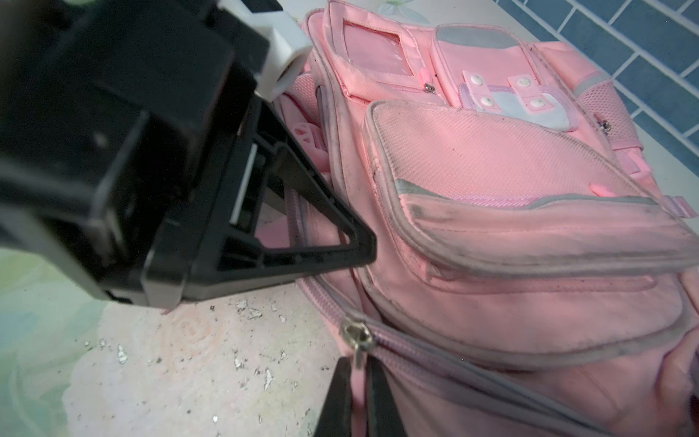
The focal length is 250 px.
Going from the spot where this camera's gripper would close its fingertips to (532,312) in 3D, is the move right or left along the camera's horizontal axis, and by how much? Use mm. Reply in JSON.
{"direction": "right", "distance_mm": 79}

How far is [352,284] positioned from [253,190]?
6.2cm

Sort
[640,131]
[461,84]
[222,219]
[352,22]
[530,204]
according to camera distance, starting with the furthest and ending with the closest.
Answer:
[640,131] > [352,22] > [461,84] > [530,204] > [222,219]

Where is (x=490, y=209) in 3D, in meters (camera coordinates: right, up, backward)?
(0.066, 0.009, -0.120)

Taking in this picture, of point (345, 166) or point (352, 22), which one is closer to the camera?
point (345, 166)

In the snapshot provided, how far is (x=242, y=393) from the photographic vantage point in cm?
15.4

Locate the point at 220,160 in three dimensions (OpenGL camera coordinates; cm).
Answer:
(-4.0, 1.9, -7.2)

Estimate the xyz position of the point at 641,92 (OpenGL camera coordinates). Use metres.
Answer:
(0.433, 0.195, -0.373)

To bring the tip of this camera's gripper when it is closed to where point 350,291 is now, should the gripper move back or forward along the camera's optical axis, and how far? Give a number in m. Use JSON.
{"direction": "forward", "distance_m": 0.023}

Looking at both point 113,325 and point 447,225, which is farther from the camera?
point 113,325

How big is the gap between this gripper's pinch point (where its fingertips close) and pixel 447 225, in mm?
73

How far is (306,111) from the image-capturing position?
0.605 feet

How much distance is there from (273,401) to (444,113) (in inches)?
8.18

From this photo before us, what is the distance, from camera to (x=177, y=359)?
6.20 inches

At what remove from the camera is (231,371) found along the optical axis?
15.8 cm

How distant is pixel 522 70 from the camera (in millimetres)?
256

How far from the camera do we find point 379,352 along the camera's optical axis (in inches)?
3.55

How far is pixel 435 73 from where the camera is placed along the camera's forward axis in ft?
0.769

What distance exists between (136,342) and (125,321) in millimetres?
16

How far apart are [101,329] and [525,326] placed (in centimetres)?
24.5

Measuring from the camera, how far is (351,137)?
149 millimetres

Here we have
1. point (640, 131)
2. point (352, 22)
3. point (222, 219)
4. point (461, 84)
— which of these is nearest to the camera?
point (222, 219)

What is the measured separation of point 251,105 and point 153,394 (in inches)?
6.77

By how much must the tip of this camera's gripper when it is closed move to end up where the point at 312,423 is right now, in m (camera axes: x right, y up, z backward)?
(-0.026, -0.062, -0.058)

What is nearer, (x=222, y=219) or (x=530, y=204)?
(x=222, y=219)

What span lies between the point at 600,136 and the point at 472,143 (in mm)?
183

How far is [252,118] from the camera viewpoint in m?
0.082
